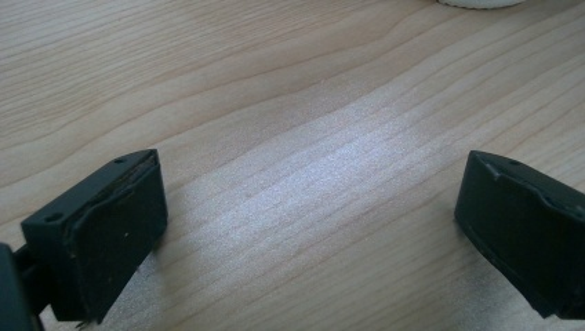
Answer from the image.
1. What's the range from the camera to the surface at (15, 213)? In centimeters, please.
Around 9.8 cm.
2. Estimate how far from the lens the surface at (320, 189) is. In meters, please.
Around 0.103 m.
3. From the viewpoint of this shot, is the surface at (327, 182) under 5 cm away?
No.
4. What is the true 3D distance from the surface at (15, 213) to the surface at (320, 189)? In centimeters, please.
Around 10.1 cm.
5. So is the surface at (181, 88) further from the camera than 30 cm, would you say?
No.
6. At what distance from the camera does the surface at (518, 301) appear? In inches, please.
Around 3.6 in.
